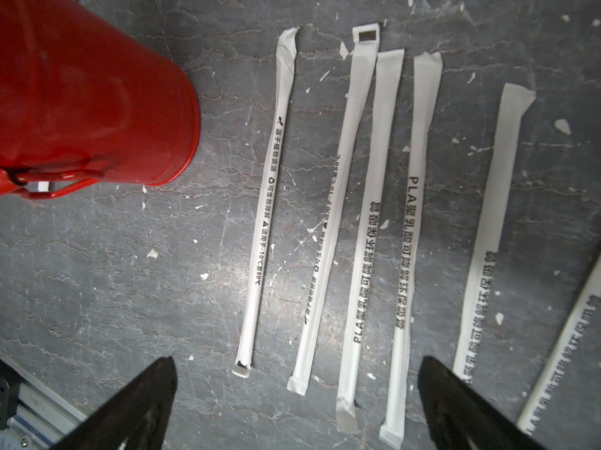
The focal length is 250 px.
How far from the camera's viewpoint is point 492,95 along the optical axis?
14.1 cm

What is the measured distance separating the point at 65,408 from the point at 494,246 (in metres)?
0.42

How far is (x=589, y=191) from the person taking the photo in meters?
0.14

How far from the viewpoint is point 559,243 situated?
0.14m

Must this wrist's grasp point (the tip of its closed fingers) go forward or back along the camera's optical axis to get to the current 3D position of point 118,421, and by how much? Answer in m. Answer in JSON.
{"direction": "back", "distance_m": 0.029}

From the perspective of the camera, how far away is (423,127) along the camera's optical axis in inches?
5.77

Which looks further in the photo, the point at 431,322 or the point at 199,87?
the point at 199,87

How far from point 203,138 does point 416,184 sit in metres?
0.15

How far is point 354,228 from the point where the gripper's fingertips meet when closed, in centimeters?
9.5

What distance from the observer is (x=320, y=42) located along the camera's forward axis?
16.1 cm

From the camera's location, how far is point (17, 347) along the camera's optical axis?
0.28 meters

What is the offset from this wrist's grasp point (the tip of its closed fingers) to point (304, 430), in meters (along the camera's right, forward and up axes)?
(0.002, 0.102, -0.099)

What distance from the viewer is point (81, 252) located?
237 millimetres

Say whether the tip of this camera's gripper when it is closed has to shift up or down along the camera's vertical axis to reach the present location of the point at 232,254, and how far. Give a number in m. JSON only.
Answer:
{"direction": "up", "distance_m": 0.030}

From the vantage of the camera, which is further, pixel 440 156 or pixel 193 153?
pixel 193 153

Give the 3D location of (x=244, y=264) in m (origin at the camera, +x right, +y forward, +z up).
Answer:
(-0.043, 0.194, -0.028)

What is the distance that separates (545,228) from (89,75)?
0.804 feet

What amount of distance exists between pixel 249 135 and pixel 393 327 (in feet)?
0.52

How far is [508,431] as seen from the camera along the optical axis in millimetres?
60

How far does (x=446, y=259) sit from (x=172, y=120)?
0.636 feet

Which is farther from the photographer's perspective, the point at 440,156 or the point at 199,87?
the point at 199,87

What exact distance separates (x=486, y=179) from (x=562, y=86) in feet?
0.18

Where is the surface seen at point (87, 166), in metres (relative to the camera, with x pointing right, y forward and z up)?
(-0.111, 0.132, 0.029)

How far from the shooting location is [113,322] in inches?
9.33

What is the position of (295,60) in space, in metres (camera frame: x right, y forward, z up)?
(-0.003, 0.166, 0.101)
